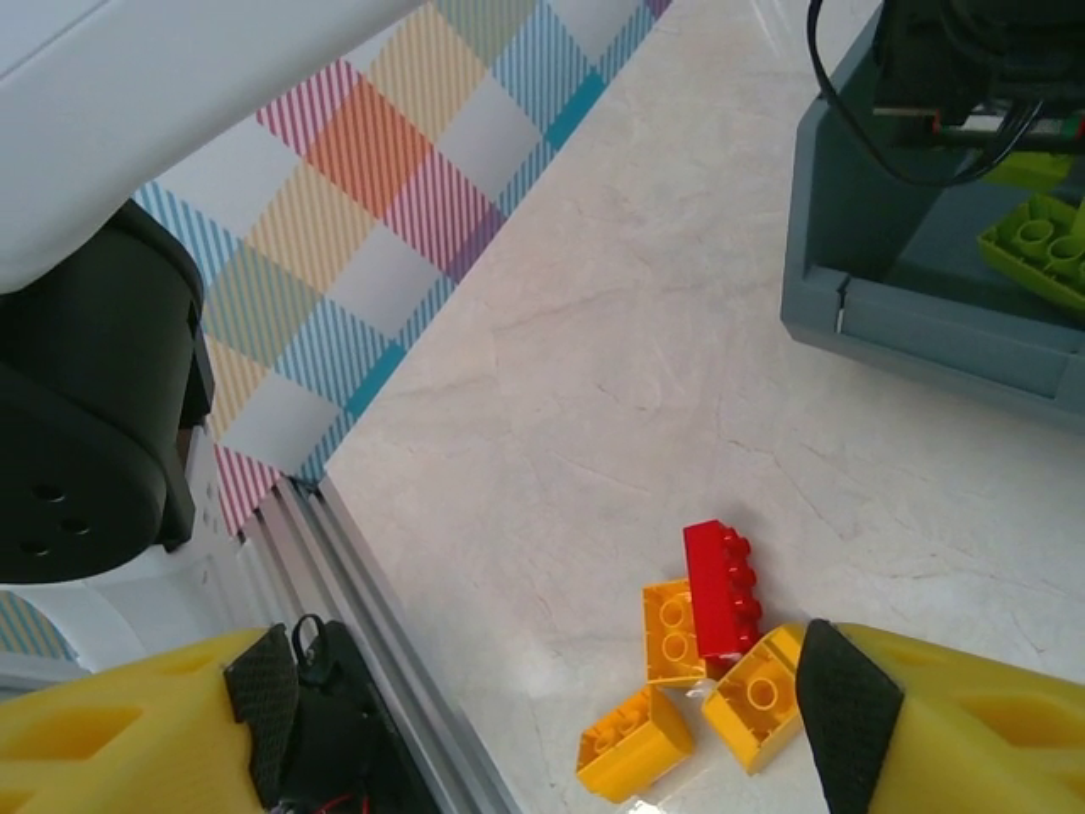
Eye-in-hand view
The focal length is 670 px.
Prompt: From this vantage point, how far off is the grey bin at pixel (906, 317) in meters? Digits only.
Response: 0.282

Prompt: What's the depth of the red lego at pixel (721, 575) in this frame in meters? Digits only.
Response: 0.310

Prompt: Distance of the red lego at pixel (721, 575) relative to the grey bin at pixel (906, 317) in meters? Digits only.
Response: 0.139

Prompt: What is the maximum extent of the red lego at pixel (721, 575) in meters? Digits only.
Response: 0.062

